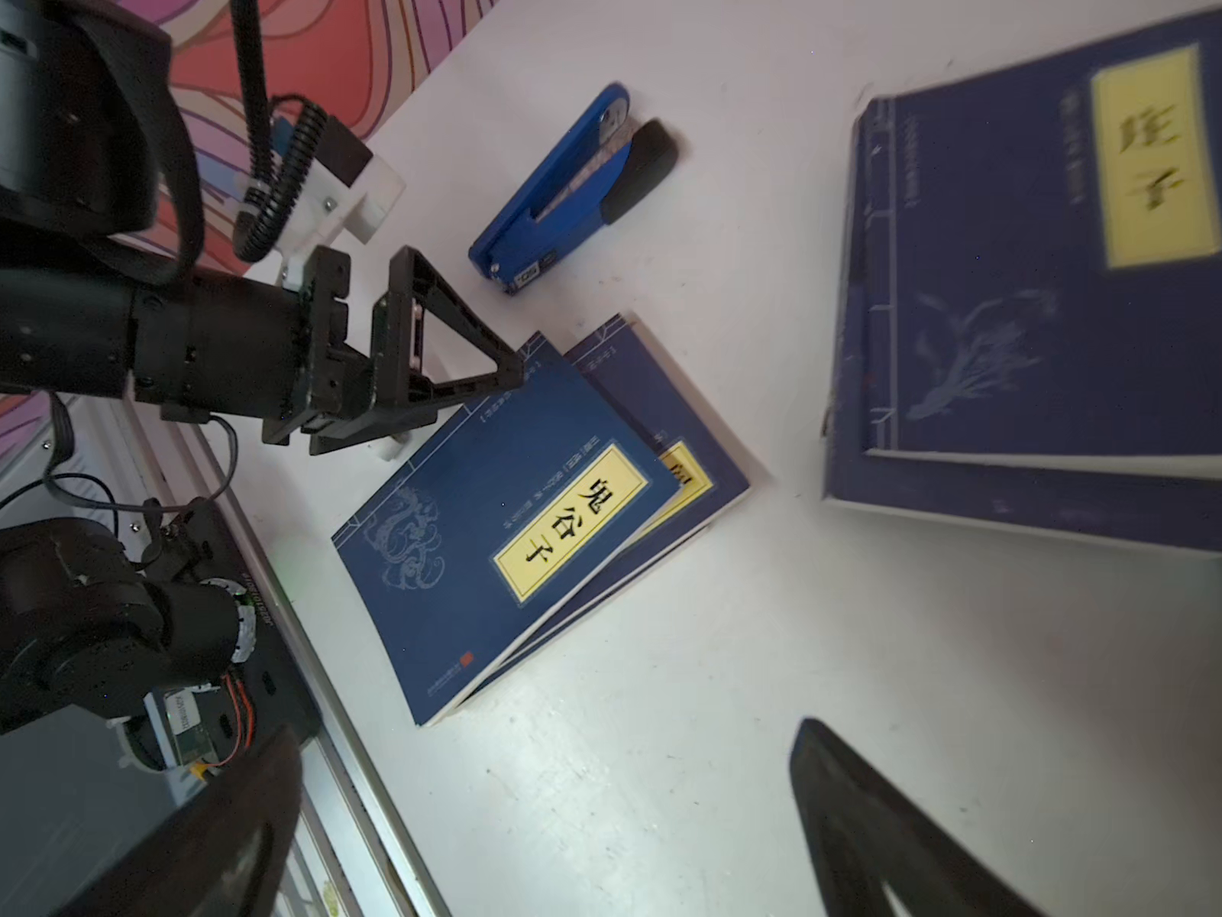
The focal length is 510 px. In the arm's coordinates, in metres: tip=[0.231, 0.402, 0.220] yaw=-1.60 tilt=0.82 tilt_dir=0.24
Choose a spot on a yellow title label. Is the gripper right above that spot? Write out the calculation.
Yellow title label: at (607, 485)
Where the gripper would land: (650, 676)
Gap right in the picture ≈ -0.017 m
Gap up in the picture ≈ 0.096 m
Picture right, in the arm's axes = (cos(yaw), sin(yaw)) = (cos(-1.60), sin(-1.60)) = (-0.029, -1.000)
Picture up, in the arm's axes = (-sin(yaw), cos(yaw)) = (1.000, -0.029)
Move = gap right × picture right + gap up × picture up = -0.017 × (-0.029, -1.000) + 0.096 × (1.000, -0.029) = (0.096, 0.014) m
Target = tip + move = (0.231, 0.402) + (0.096, 0.014) = (0.327, 0.416) m
Length of the move = √(0.096² + 0.014²) = 0.097 m
Lined up (within 0.02 m)? 0.097 ≥ 0.02, so no
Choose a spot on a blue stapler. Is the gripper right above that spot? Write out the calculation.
Blue stapler: at (612, 157)
Where the gripper would land: (650, 676)
Gap right in the picture ≈ -0.007 m
Gap up in the picture ≈ 0.309 m
Picture right, in the arm's axes = (cos(yaw), sin(yaw)) = (cos(-1.60), sin(-1.60)) = (-0.029, -1.000)
Picture up, in the arm's axes = (-sin(yaw), cos(yaw)) = (1.000, -0.029)
Move = gap right × picture right + gap up × picture up = -0.007 × (-0.029, -1.000) + 0.309 × (1.000, -0.029) = (0.309, -0.002) m
Target = tip + move = (0.231, 0.402) + (0.309, -0.002) = (0.540, 0.400) m
Length of the move = √(0.309² + (-0.002)²) = 0.309 m
Lined up (within 0.02 m)? 0.309 ≥ 0.02, so no
